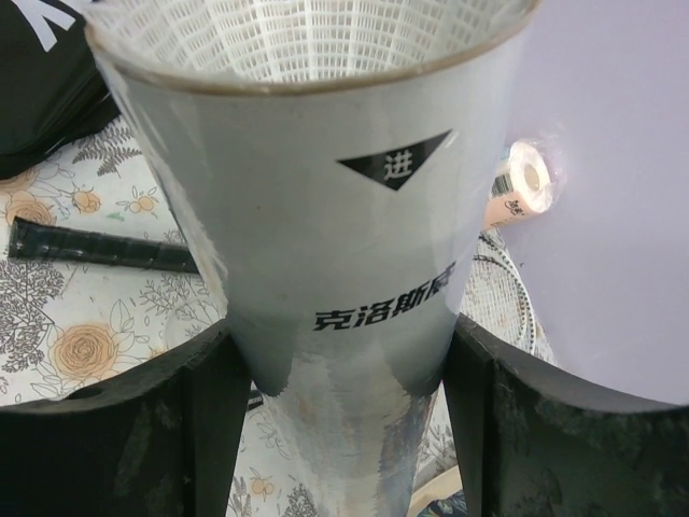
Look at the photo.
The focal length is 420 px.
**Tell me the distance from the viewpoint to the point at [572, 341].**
The depth is 69.7 centimetres.

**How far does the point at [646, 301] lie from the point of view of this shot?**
Roughly 59.4 centimetres from the viewpoint.

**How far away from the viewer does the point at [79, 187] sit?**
Roughly 33.0 centimetres.

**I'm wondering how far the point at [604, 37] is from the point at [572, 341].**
45.3 centimetres

